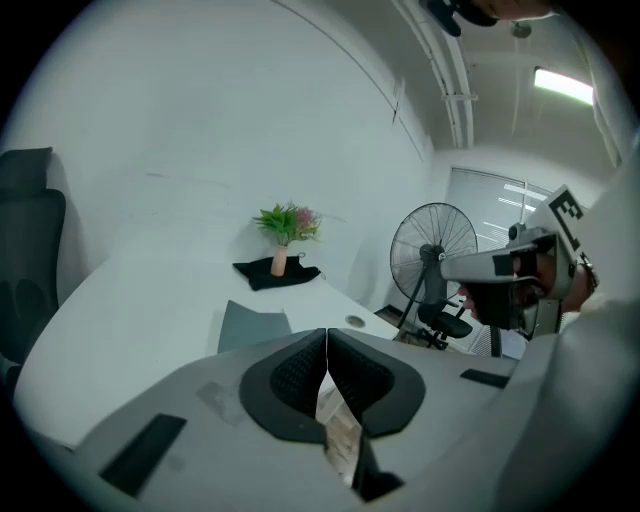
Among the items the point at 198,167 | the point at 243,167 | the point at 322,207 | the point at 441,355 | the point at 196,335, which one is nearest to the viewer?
the point at 441,355

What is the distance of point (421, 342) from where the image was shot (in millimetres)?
1438

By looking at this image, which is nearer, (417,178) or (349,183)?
(349,183)

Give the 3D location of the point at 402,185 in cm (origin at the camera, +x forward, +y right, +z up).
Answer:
(131.3, 77.9, 67.7)

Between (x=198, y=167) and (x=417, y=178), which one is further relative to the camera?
(x=417, y=178)

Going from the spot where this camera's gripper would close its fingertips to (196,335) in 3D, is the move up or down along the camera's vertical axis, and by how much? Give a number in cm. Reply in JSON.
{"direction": "down", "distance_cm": 10.4}

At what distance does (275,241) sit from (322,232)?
28.5 centimetres

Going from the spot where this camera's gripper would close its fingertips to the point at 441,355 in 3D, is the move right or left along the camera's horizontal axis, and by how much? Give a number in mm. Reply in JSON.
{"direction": "right", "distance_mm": 51}

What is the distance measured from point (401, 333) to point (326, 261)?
4.687ft

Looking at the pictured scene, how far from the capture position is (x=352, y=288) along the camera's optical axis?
49.94 inches

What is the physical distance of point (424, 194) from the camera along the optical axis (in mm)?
1805

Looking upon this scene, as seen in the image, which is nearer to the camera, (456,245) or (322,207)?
(322,207)

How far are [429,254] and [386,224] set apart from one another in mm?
468

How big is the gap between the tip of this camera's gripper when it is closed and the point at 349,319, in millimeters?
368

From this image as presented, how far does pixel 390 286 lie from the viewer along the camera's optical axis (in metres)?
1.907

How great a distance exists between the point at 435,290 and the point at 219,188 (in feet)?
4.819

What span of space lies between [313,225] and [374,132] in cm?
87.9

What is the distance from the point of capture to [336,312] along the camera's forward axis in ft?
1.523

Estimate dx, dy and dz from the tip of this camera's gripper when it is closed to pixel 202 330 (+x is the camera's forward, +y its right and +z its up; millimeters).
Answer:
(129, -251, -101)

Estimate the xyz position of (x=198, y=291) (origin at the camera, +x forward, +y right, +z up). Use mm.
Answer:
(346, -347, -104)

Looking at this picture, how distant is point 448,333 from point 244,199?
1817 millimetres

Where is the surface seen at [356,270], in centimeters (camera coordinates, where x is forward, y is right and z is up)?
(121.8, 27.4, -13.3)

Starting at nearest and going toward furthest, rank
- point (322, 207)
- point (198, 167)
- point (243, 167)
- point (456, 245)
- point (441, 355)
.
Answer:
point (441, 355)
point (198, 167)
point (243, 167)
point (322, 207)
point (456, 245)

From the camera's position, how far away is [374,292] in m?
1.615

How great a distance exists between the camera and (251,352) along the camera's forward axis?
0.221ft

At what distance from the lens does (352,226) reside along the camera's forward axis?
101.4 cm

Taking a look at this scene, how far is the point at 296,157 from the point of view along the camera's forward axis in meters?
0.614
